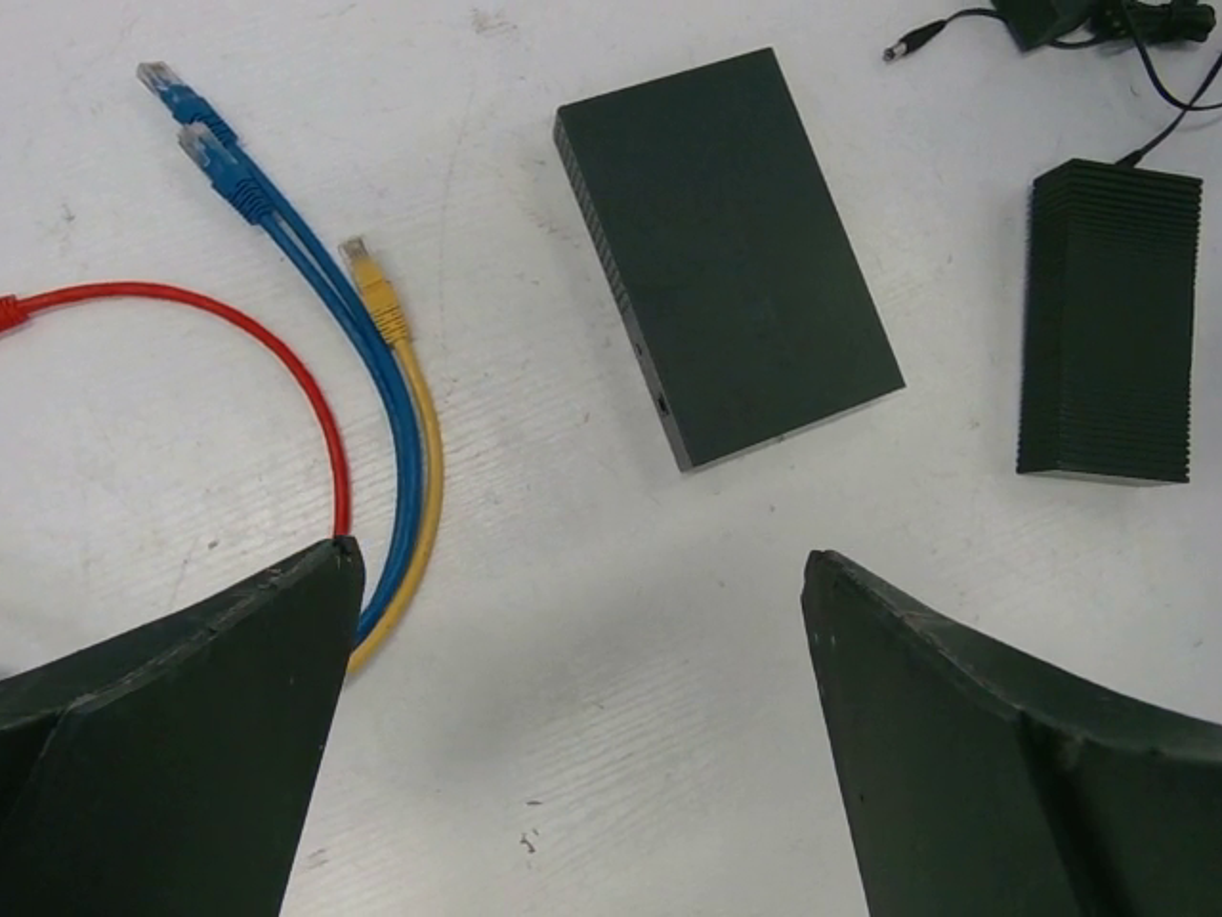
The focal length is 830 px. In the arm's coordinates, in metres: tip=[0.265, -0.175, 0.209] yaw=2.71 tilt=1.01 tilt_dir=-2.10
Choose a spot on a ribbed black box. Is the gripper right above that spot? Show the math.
Ribbed black box: pixel (1114, 211)
Spot straight below the gripper: (523, 563)
Offset right in the picture ~ 0.256 m
Offset up in the picture ~ 0.157 m
Picture right, in the arm's axes = (cos(yaw), sin(yaw)) = (cos(2.71), sin(2.71)) = (-0.908, 0.418)
Picture up, in the arm's axes = (-sin(yaw), cos(yaw)) = (-0.418, -0.908)
Move = offset right * picture right + offset up * picture up = 0.256 * (-0.908, 0.418) + 0.157 * (-0.418, -0.908) = (-0.298, -0.036) m
New position = tip + move = (0.265, -0.175) + (-0.298, -0.036) = (-0.033, -0.211) m
Length of the move = sqrt((-0.298)**2 + (-0.036)**2) = 0.300 m
Lined up (within 0.02 m)? 0.300 >= 0.02, so no
